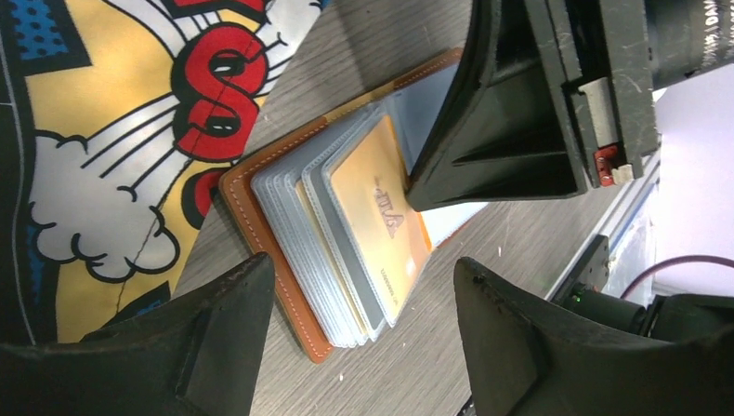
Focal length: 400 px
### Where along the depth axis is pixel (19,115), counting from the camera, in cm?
9.9 cm or so.

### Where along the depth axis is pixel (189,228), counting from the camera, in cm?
14.7 cm or so.

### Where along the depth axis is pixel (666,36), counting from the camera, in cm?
12.1 cm or so.

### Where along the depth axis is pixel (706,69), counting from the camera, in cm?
13.1 cm or so.

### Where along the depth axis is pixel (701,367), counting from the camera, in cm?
4.2 cm or so.

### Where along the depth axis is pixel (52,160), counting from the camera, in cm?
10.8 cm or so.

